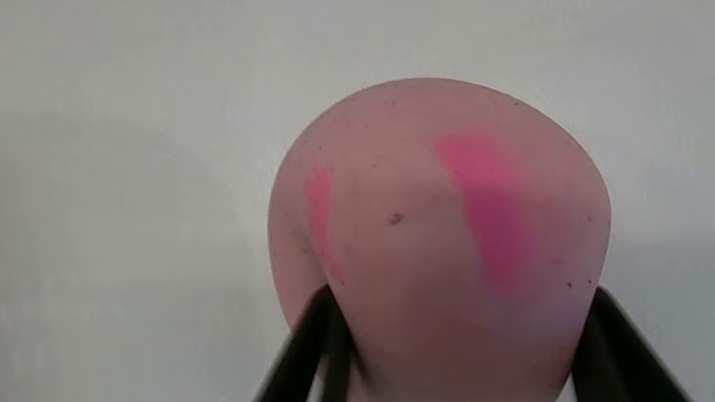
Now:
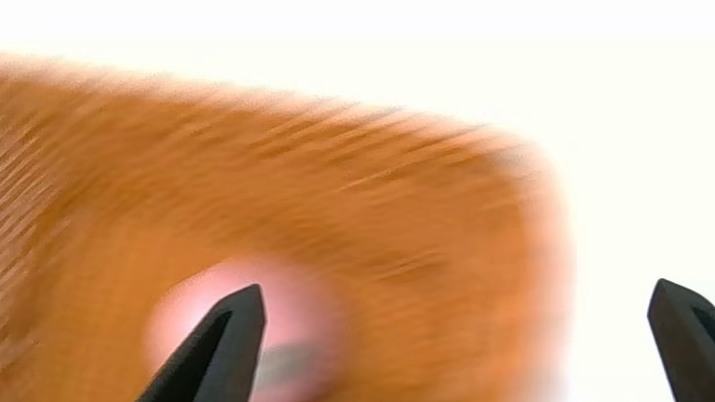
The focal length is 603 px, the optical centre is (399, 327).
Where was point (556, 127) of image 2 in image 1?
out of view
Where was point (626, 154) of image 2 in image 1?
out of view
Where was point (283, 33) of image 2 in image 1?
out of view
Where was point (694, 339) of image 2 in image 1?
on the gripper
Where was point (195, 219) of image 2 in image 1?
out of view
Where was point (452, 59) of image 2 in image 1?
out of view
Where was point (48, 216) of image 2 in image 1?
out of view
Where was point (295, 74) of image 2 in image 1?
out of view
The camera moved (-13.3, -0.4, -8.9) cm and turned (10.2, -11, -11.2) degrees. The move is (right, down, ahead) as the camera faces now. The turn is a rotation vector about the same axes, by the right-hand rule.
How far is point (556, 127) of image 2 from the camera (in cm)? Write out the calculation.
In image 1: out of view, so can't triangulate
Depth by eye: about 27.1 cm
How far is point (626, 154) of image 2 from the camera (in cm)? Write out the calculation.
In image 1: out of view, so can't triangulate
Depth by eye: about 26.2 cm
